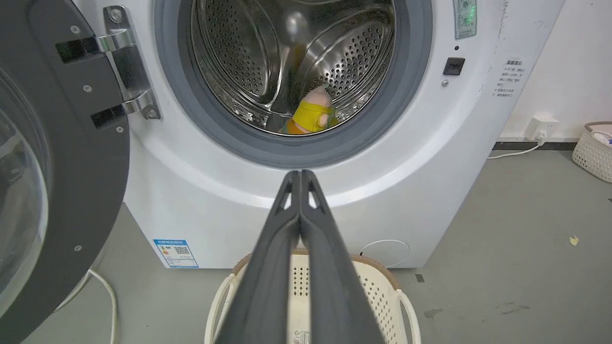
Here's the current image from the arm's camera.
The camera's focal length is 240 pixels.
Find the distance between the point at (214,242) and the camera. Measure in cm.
50 centimetres
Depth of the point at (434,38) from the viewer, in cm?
29 centimetres
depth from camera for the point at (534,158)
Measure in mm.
958 millimetres
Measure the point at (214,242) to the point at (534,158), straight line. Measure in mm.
1239 millimetres
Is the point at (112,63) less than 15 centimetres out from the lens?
nope
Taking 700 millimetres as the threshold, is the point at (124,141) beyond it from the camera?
nope
